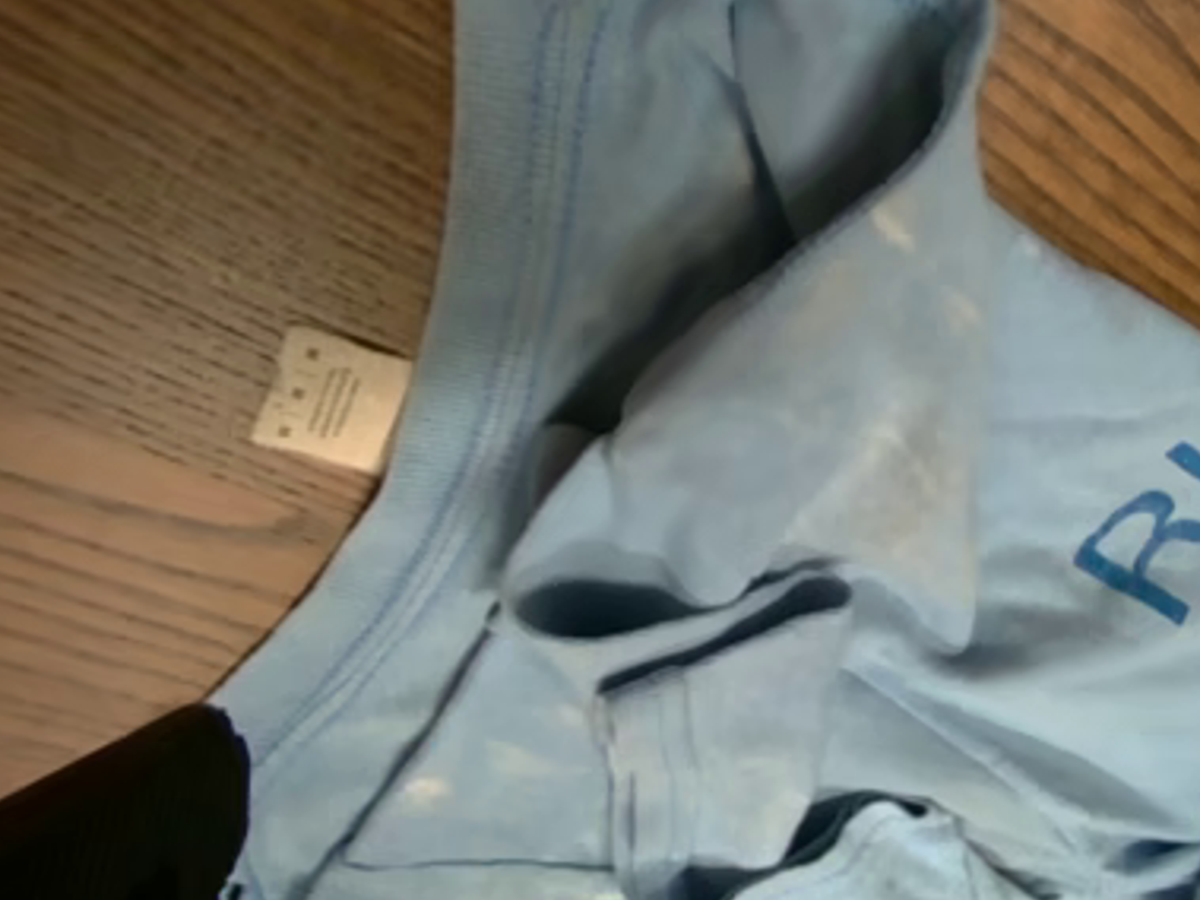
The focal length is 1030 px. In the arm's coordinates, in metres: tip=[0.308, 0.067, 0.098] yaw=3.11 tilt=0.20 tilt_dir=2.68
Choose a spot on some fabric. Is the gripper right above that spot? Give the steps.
Fabric: at (856, 559)
Spot straight below the gripper: (629, 291)
Gap right in the picture ≈ 0.041 m
Gap up in the picture ≈ -0.055 m
Picture right, in the arm's axes = (cos(yaw), sin(yaw)) = (cos(3.11), sin(3.11)) = (-1.000, 0.032)
Picture up, in the arm's axes = (-sin(yaw), cos(yaw)) = (-0.032, -1.000)
Move = gap right · picture right + gap up · picture up = 0.041 · (-1.000, 0.032) + (-0.055) · (-0.032, -1.000) = (-0.039, 0.056) m
New position = tip + move = (0.308, 0.067) + (-0.039, 0.056) = (0.269, 0.123) m
Length of the move = √((-0.039)² + 0.056²) = 0.068 m
Lined up (within 0.02 m)? 0.068 ≥ 0.02, so no
